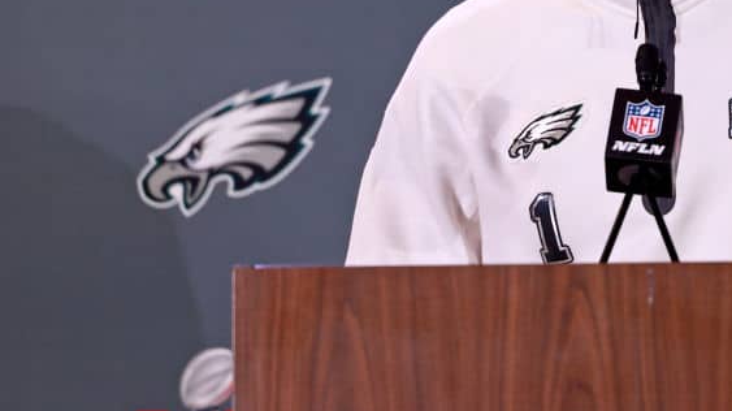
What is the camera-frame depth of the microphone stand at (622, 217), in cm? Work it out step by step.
Opposite edges: (598, 261), (679, 261)
Real size across the line of sight ≈ 6.3 cm
Size in the image = 679 − 598 = 81 px
Focal length ≈ 10340 px
Depth = focal length × real size ÷ size in the image = 10340 × 6.3 ÷ 81 = 804.2 cm
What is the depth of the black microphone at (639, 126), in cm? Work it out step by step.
Opposite edges: (653, 45), (638, 194)
Real size across the line of sight ≈ 11.6 cm
Size in the image = √((653 − 638)² + (194 − 45)²) = 150 px
Depth = focal length × real size ÷ size in the image = 10340 × 11.6 ÷ 150 = 799.6 cm
